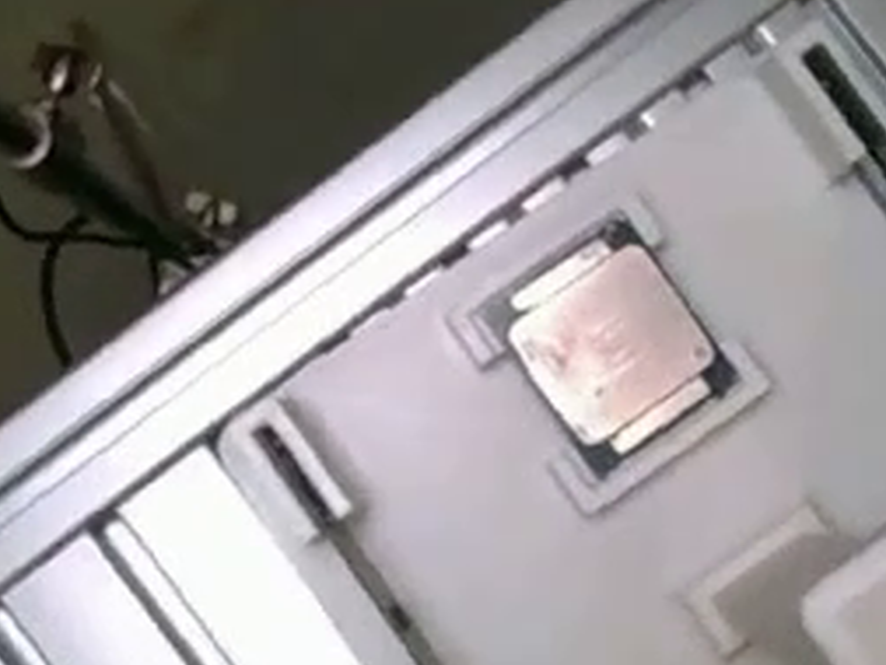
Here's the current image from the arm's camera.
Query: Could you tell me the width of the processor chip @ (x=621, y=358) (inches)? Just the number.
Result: 1.7
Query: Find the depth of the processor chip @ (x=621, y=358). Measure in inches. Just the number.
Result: 13.8
